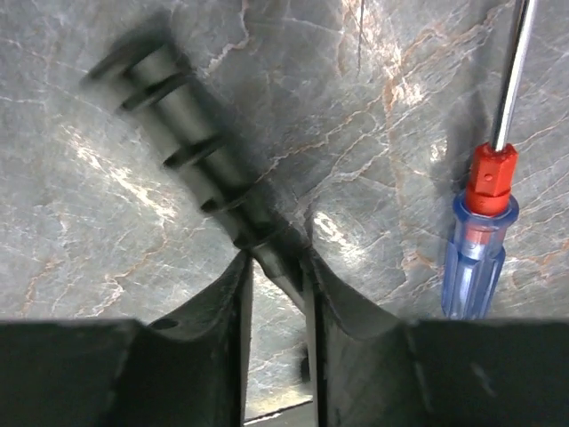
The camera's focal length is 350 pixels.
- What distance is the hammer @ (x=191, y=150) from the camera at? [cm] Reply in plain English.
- 11.0 cm.
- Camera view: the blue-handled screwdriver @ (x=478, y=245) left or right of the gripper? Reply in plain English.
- Right, judging by the image.
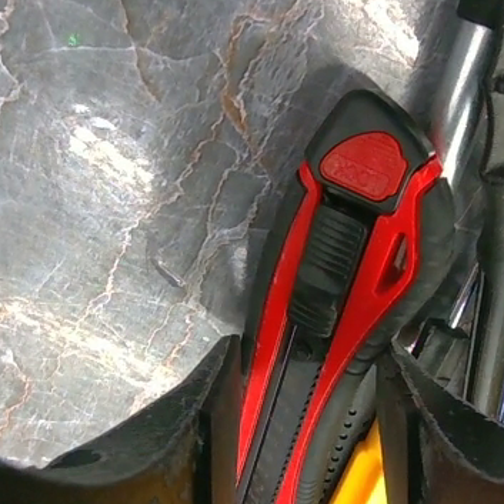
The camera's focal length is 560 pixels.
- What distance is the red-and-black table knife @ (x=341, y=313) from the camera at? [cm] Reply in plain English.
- 13.0 cm.
